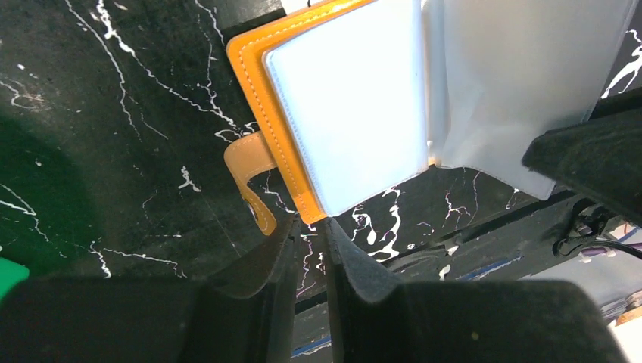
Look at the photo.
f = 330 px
Looking down the gripper's axis, the fingertips are behind the orange cover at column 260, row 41 by 1 in.
Horizontally, the orange cover is offset from the gripper to the left.
